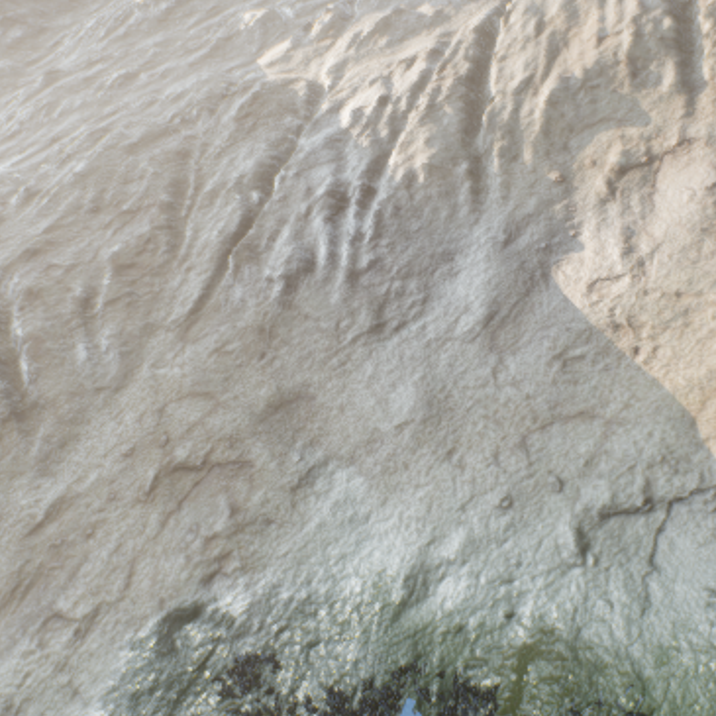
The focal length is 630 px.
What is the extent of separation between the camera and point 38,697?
15987 mm

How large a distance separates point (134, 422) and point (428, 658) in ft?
45.9

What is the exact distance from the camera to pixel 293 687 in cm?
1367

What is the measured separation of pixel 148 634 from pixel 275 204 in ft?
63.0

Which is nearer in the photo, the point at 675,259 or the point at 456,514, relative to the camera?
the point at 456,514

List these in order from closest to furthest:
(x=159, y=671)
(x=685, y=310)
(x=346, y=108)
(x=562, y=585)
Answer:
(x=562, y=585) < (x=159, y=671) < (x=685, y=310) < (x=346, y=108)

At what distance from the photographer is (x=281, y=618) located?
15173 mm

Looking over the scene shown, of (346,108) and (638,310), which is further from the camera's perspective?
(346,108)

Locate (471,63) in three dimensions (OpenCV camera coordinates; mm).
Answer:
(6078, -15730, 31759)

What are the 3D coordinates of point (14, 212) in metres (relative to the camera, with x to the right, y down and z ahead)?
(-20.84, -8.99, 38.03)

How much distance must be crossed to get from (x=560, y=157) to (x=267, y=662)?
20026 mm

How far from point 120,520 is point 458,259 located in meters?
14.2

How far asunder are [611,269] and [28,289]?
85.8 ft

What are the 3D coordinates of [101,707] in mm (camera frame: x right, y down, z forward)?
(-5712, 7684, 15121)

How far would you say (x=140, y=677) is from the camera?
603 inches

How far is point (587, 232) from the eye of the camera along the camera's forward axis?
2105 centimetres

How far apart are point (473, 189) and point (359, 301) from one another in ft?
22.4

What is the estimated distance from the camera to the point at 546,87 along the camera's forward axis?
1038 inches

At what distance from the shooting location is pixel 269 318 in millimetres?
24665

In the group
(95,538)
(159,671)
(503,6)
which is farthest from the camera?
(503,6)

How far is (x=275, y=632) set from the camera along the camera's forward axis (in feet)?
49.0

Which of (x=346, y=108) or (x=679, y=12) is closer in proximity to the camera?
(x=679, y=12)

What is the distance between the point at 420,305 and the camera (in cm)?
2244
